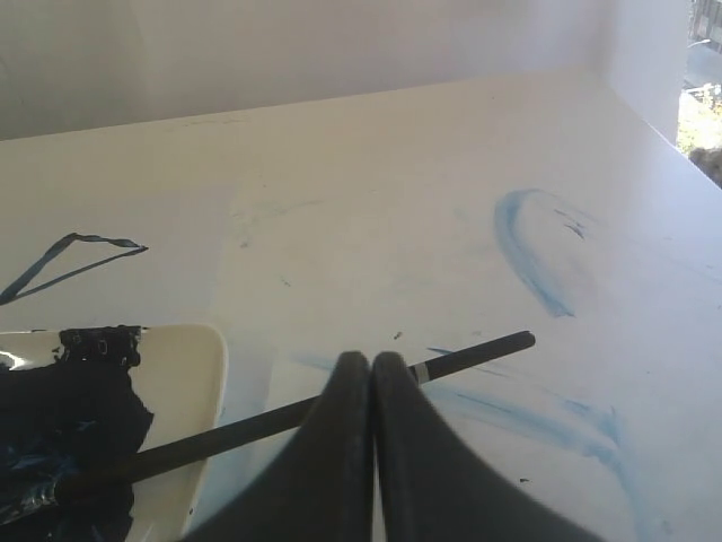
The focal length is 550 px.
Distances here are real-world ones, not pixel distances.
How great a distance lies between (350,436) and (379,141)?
515 millimetres

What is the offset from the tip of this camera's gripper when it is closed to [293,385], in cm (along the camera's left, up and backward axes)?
(4.0, -4.8, -20.6)

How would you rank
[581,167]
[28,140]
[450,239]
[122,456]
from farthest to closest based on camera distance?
1. [28,140]
2. [581,167]
3. [450,239]
4. [122,456]

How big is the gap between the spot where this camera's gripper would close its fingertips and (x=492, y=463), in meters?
0.180

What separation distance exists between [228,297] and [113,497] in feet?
0.503

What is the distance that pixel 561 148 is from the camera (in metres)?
0.524

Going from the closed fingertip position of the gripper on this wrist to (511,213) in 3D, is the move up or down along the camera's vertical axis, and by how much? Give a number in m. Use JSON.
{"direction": "up", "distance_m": 0.060}

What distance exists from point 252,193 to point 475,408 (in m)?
0.306

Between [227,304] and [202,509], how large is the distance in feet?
0.493

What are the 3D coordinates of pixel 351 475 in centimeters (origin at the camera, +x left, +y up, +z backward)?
(0.1, -3.0, -7.3)

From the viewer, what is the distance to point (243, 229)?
0.471m

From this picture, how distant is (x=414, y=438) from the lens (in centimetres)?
8.1

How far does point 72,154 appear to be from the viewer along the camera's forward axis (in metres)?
0.645

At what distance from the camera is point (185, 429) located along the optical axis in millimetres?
305

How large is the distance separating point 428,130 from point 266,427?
1.256 feet

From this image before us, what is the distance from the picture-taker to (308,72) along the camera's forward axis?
0.749 m

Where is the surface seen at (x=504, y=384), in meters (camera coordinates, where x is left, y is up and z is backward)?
(-0.081, -0.077, -0.310)

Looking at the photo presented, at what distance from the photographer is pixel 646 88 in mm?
768

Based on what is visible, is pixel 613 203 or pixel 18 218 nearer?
pixel 613 203

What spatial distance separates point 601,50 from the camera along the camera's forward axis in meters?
0.739

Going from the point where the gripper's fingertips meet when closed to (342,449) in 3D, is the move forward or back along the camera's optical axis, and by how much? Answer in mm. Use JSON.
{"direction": "back", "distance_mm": 41}

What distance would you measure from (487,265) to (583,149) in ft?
0.649

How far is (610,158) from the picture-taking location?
1.635 ft

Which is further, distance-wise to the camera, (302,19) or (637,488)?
(302,19)

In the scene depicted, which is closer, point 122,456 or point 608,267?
point 122,456

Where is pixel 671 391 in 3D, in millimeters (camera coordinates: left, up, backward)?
(-164, -76, -295)

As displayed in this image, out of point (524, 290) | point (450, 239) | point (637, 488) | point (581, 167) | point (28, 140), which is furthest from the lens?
point (28, 140)
